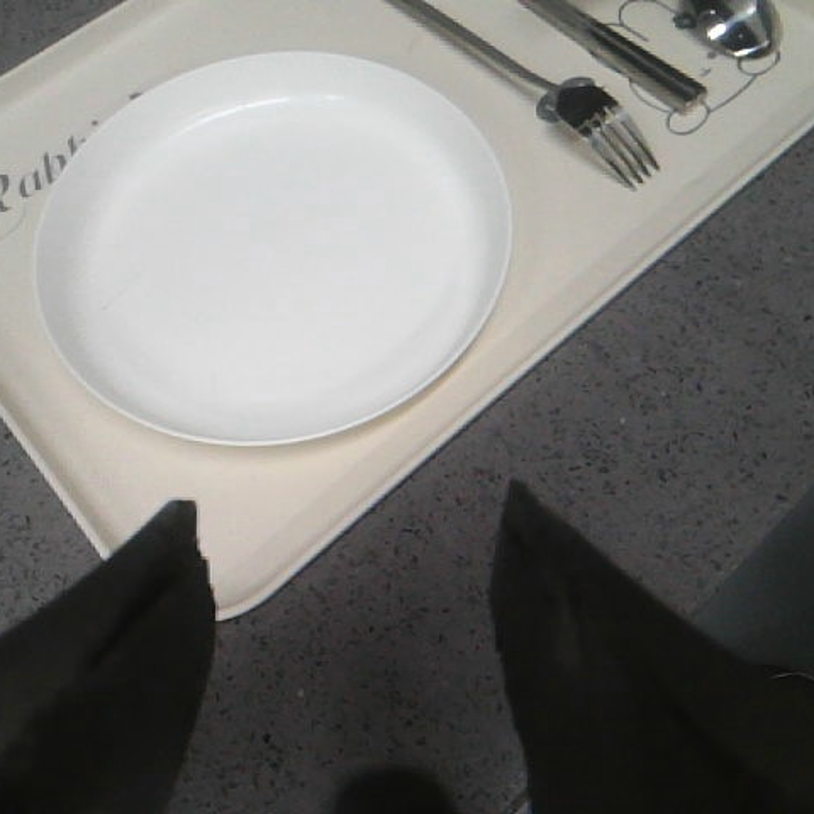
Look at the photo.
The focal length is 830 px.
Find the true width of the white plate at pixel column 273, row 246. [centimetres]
18.4 cm

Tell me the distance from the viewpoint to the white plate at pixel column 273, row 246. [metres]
0.338 m

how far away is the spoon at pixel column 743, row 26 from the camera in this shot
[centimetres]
36.9 cm

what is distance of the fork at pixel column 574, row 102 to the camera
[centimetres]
34.5 cm

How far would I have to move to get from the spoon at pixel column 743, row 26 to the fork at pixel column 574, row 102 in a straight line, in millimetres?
94 mm

